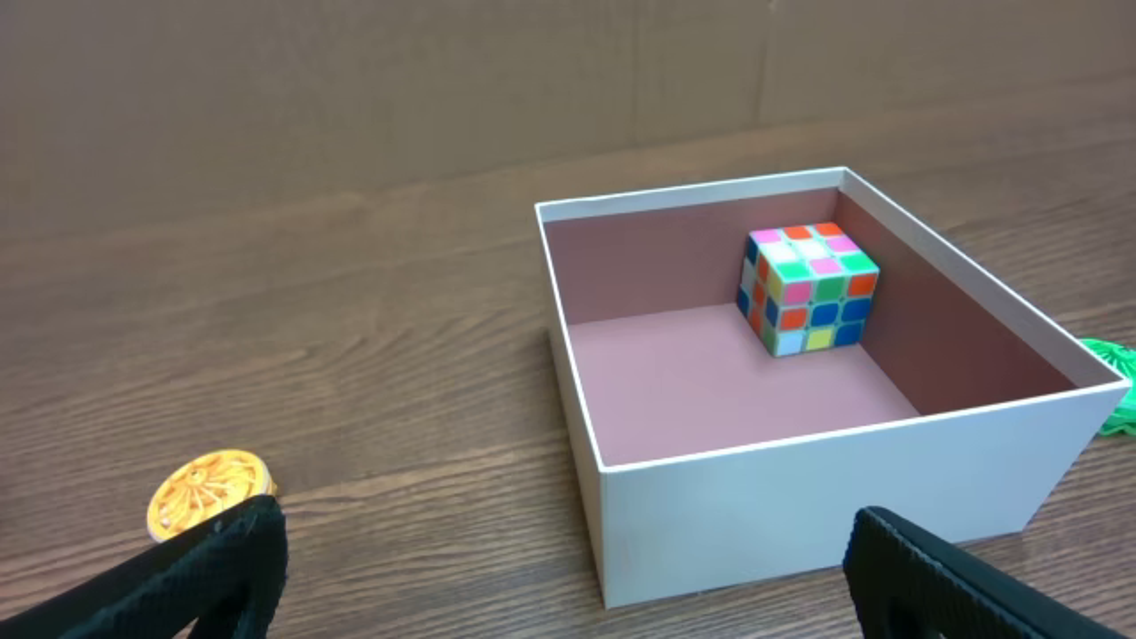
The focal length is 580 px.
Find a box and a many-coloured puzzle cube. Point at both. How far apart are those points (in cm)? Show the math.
Box: pixel (932, 423), depth ≈ 18.9 cm
Many-coloured puzzle cube: pixel (810, 276), depth ≈ 31.6 cm
Difference in the image plane ≈ 6.0 cm
Depth difference = 31.6 - 18.9 = 12.7 cm
Straight-line distance = √(difference in the image plane² + depth difference²) = √(6.0² + 12.7²) = 14.0 cm
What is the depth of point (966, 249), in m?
0.428
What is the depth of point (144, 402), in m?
0.346
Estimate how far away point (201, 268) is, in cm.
47.0
